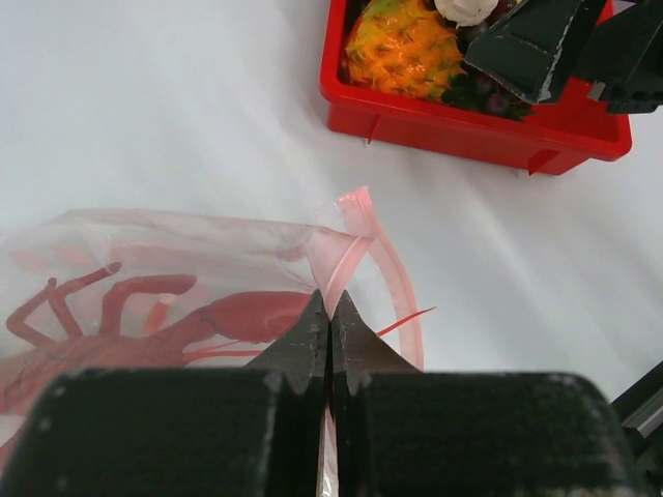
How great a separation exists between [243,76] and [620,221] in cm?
41.9

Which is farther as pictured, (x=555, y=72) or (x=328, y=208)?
(x=328, y=208)

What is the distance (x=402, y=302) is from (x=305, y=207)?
4.73 inches

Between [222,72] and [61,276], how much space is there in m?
0.232

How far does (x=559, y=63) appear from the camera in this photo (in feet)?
0.667

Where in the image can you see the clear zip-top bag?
(208, 250)

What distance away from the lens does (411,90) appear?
0.326 m

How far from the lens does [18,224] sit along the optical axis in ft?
1.007

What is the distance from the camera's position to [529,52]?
20.6 centimetres

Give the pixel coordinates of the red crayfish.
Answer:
(179, 325)

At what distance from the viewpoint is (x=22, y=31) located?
0.354 metres

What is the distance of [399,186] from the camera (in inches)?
14.99

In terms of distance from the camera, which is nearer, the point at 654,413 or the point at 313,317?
the point at 313,317

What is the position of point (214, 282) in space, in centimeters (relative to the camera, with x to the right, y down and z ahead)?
(-9.5, 2.4, 32.1)

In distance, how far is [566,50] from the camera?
0.653ft

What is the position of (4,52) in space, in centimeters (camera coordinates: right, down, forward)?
(-28.7, -17.5, 34.5)

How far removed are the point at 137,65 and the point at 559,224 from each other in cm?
44.1

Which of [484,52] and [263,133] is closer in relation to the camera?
[484,52]

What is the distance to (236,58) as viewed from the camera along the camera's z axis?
391 millimetres
